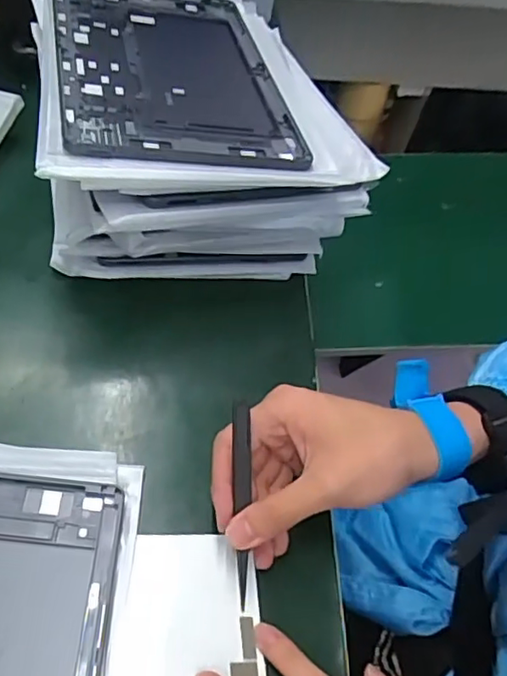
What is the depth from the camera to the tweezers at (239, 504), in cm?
32.6
